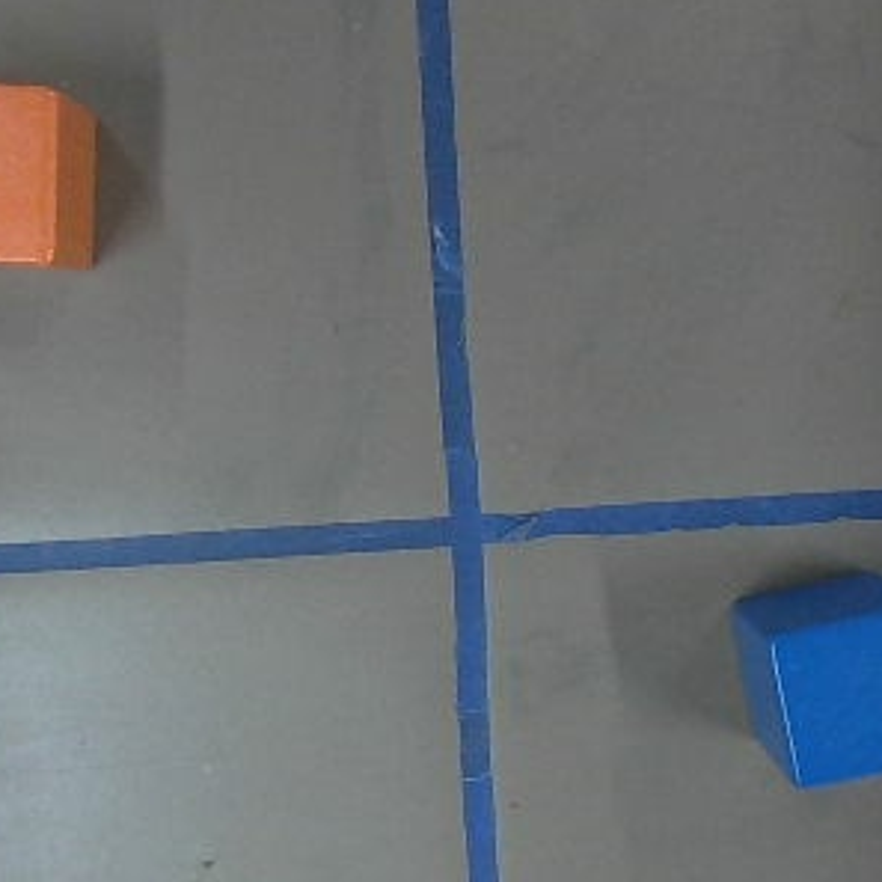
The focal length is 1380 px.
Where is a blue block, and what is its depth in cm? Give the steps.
Pixel: (844, 672)
Edge pixels: (825, 583), (865, 775)
Size in the image = √((865 − 825)² + (775 − 583)²) = 196 px
Actual size ≈ 6.2 cm
Depth = focal length × actual size ÷ size in the image = 1380 × 6.2 ÷ 196 = 43.7 cm
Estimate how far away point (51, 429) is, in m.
0.44
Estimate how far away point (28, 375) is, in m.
0.44
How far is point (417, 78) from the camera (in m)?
0.42
